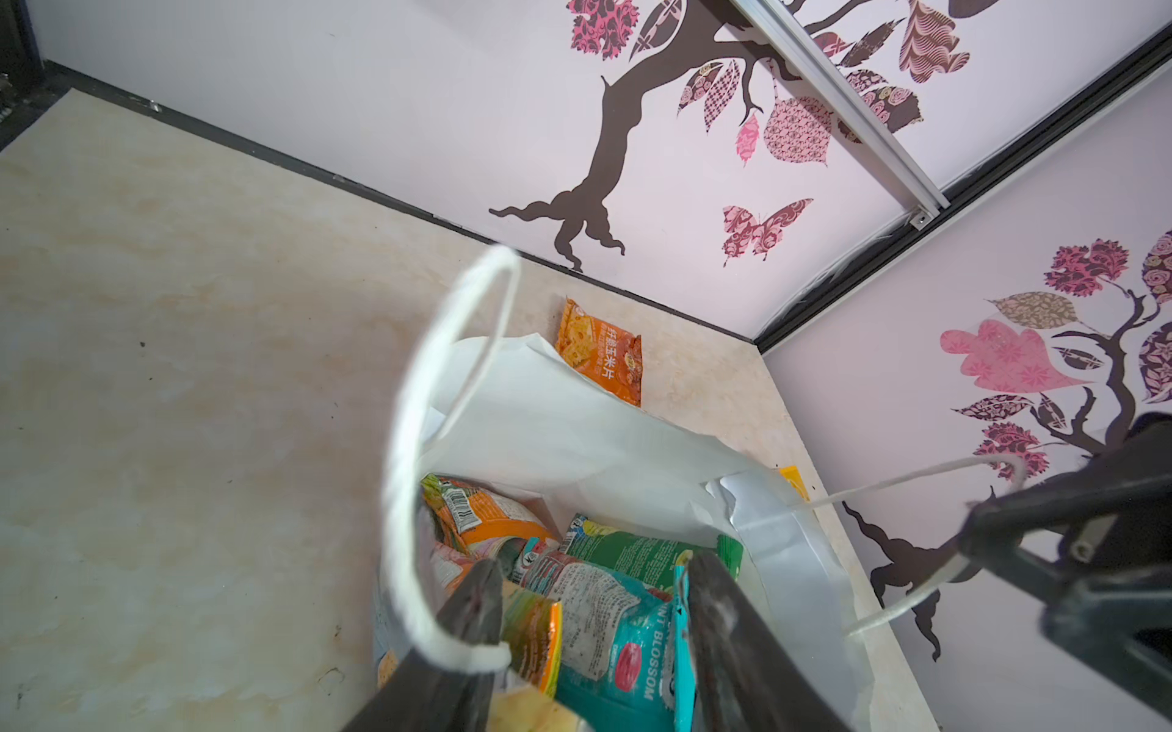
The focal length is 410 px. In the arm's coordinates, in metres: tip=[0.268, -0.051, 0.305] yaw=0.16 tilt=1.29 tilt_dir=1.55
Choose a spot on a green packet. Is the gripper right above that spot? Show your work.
Green packet: pixel (644, 557)
Where the gripper would land: (356, 713)
Gap right in the image: about 0.127 m
Gap up in the image: about 0.068 m
Image right, in the arm's axes = (cos(yaw), sin(yaw)) = (cos(0.16), sin(0.16)) = (0.987, 0.159)
Image up, in the arm's axes = (-sin(yaw), cos(yaw)) = (-0.159, 0.987)
Move = gap right * image right + gap up * image up = 0.127 * (0.987, 0.159) + 0.068 * (-0.159, 0.987) = (0.115, 0.087) m
Target = tip + move = (0.268, -0.051) + (0.115, 0.087) = (0.383, 0.036) m
Distance to move = sqrt(0.115^2 + 0.087^2) = 0.144 m
Lined up (within 0.02 m)? 0.144 >= 0.02, so no
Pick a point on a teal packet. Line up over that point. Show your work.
Teal packet: pixel (616, 679)
Where the gripper would land: (356, 713)
Gap right in the image: about 0.087 m
Gap up in the image: about 0.001 m
Image right, in the arm's axes = (cos(yaw), sin(yaw)) = (cos(0.16), sin(0.16)) = (0.987, 0.159)
Image up, in the arm's axes = (-sin(yaw), cos(yaw)) = (-0.159, 0.987)
Move = gap right * image right + gap up * image up = 0.087 * (0.987, 0.159) + 0.001 * (-0.159, 0.987) = (0.086, 0.015) m
Target = tip + move = (0.268, -0.051) + (0.086, 0.015) = (0.354, -0.036) m
Distance to move = sqrt(0.086^2 + 0.015^2) = 0.087 m
Lined up before moving (within 0.02 m)? 0.087 >= 0.02, so no
